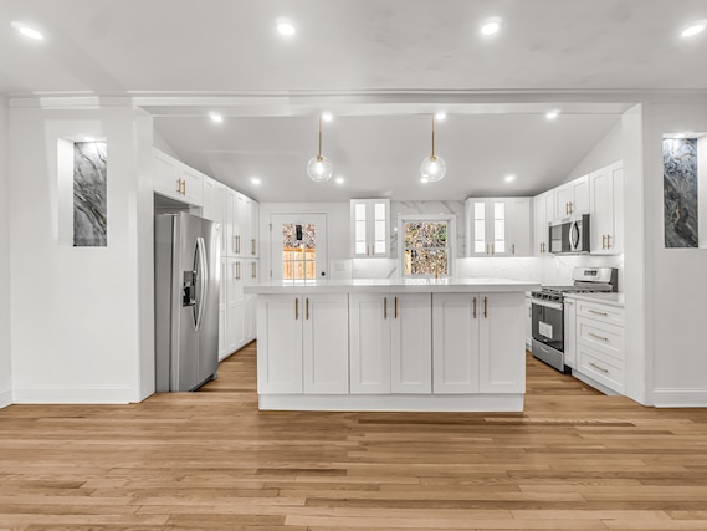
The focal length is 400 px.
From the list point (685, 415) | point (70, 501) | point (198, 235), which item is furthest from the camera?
point (198, 235)

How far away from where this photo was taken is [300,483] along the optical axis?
2.13 meters

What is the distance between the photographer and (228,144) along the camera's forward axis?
5015 millimetres

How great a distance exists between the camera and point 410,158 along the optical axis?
527cm

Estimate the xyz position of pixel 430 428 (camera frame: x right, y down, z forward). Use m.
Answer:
(0.54, 1.14, 2.81)

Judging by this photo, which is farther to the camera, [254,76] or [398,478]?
[254,76]

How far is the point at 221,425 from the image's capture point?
2.93 meters

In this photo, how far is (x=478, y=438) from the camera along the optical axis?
2.62 metres

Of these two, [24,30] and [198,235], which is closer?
[24,30]

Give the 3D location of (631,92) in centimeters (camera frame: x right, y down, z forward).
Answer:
(226, -140, 319)

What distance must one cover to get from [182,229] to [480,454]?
3.03m

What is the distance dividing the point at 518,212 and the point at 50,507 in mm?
5863

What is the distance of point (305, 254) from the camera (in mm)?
6747

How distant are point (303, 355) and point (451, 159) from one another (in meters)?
3.40

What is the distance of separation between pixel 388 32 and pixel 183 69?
4.96ft

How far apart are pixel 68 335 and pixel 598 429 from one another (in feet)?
13.6

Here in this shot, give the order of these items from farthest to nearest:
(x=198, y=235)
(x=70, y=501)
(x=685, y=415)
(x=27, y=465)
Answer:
(x=198, y=235), (x=685, y=415), (x=27, y=465), (x=70, y=501)

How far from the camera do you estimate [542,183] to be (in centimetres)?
573

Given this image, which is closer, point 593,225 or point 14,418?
point 14,418

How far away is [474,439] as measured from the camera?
2.60m

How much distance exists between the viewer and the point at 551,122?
454 cm

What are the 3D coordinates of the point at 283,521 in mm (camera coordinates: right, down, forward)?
(-307, 1138, 1816)

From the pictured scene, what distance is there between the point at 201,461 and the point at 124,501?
449 mm
